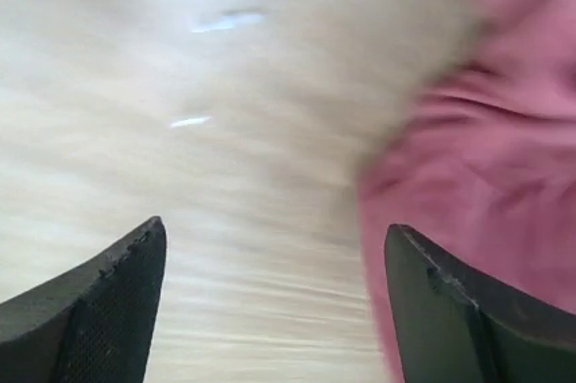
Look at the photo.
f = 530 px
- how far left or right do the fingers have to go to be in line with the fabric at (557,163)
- 0.139 metres right.
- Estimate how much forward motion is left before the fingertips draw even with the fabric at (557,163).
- 0.090 metres.
